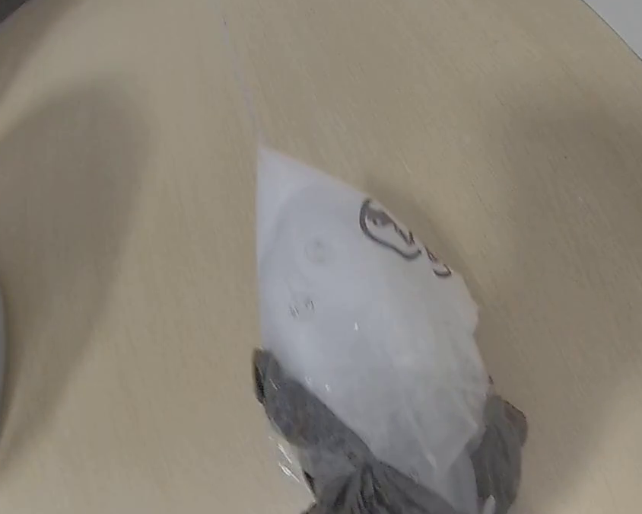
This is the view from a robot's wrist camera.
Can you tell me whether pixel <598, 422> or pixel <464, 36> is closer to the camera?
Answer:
pixel <598, 422>
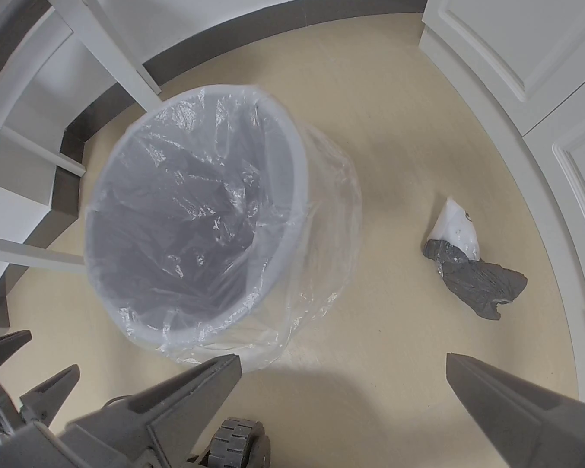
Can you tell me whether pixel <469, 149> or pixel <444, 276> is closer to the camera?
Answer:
pixel <444, 276>
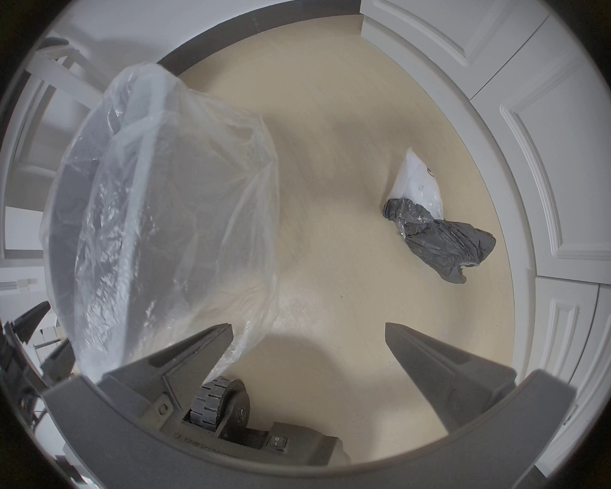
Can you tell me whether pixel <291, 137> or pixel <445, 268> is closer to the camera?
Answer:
pixel <445, 268>
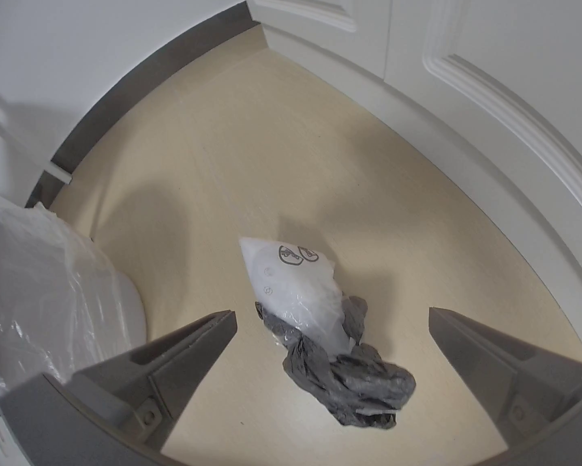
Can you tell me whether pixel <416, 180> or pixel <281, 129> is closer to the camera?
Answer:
pixel <416, 180>
